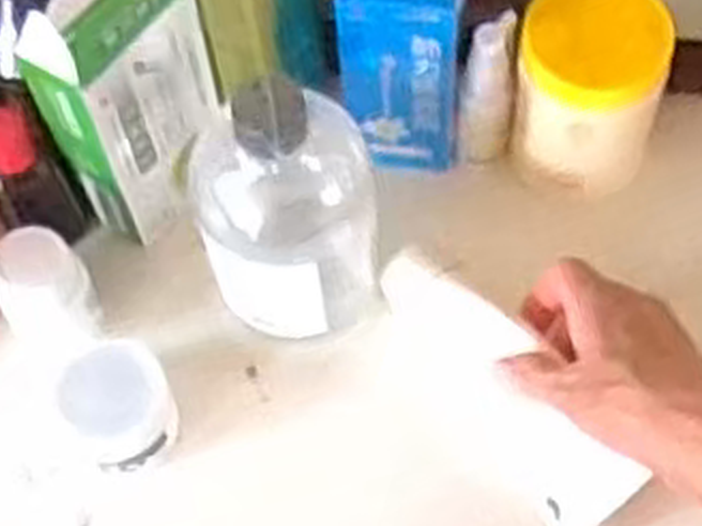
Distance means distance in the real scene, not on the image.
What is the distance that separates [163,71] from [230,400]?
159mm

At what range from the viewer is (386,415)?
611 mm

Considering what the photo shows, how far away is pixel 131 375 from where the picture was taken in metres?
0.59

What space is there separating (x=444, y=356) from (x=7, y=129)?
0.730 feet

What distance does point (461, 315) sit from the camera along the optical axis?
60.6 centimetres

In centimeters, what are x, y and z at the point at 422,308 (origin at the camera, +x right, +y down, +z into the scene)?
(3.4, 2.2, 61.3)

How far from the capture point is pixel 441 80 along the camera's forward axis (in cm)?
61.7

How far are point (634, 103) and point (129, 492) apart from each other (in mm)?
300

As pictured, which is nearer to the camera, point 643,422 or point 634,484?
point 643,422

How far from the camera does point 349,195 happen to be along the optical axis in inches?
22.34

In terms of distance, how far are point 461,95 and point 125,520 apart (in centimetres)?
25.7

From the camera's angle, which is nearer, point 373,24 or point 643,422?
point 643,422

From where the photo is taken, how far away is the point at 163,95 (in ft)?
1.98

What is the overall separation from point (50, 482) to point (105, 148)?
0.521 feet

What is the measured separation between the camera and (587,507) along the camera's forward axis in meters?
0.58

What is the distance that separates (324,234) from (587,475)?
0.528ft

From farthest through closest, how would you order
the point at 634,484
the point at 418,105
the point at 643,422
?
the point at 418,105
the point at 634,484
the point at 643,422

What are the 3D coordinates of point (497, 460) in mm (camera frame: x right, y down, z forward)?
(67, 91, 589)

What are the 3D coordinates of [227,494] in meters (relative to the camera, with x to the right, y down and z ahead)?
(-0.058, 0.109, 0.610)

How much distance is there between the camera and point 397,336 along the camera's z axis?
0.62 m

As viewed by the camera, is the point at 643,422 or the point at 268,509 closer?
the point at 643,422

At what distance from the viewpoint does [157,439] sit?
0.60m

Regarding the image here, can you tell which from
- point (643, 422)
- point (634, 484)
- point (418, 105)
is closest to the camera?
point (643, 422)
